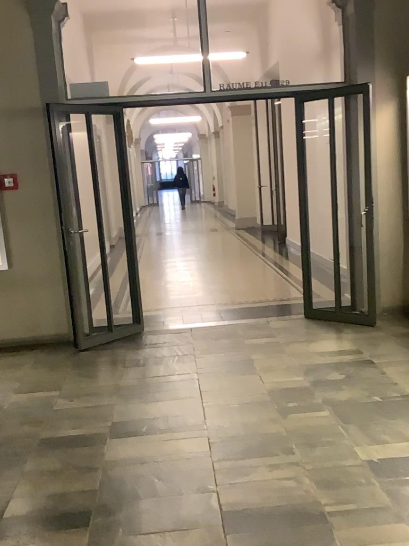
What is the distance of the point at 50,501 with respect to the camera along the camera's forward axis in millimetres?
3552

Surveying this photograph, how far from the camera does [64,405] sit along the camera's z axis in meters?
4.95

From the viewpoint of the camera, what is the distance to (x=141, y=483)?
3672mm

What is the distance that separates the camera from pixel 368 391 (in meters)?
4.85

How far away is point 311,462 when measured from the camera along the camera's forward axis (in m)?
3.78

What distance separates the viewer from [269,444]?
4055 millimetres
